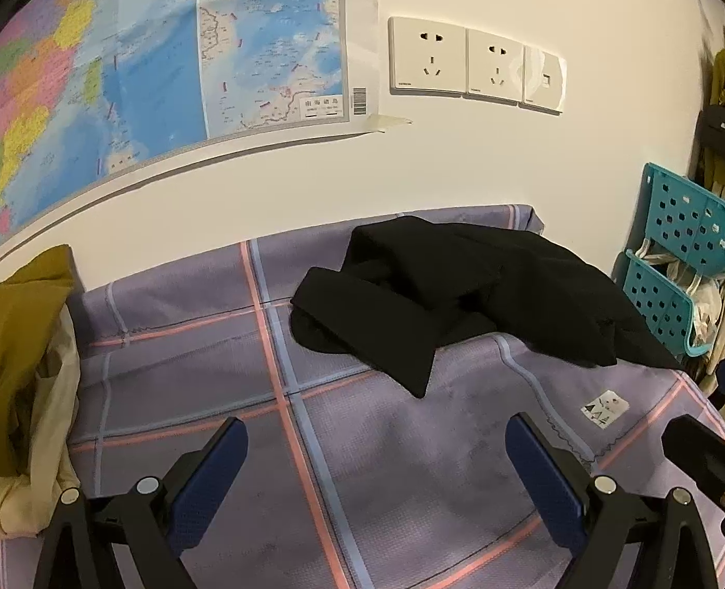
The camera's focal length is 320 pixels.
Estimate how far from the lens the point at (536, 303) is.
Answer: I'd say 20.2cm.
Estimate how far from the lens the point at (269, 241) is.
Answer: I'd say 28.9cm.
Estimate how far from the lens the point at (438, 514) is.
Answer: I'd say 11.8cm.
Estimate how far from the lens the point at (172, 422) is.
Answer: I'd say 17.4cm.
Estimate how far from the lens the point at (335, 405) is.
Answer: I'd say 17.6cm.
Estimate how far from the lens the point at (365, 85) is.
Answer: I'd say 23.9cm.
